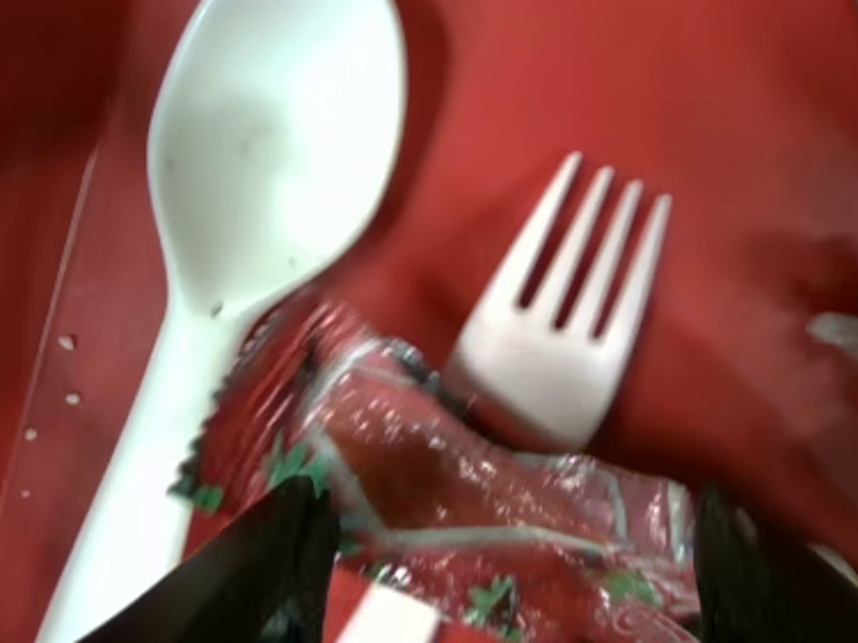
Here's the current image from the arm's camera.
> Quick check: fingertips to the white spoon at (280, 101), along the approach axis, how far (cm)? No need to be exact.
Looks like 3 centimeters.
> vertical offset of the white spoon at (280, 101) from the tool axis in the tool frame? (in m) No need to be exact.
Shift 0.05 meters up.
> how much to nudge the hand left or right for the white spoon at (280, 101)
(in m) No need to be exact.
0.03 meters left, more or less.
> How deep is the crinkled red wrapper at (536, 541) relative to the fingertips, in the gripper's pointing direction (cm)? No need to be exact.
1 centimeter.
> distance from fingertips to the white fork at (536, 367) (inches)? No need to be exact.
roughly 1 inch
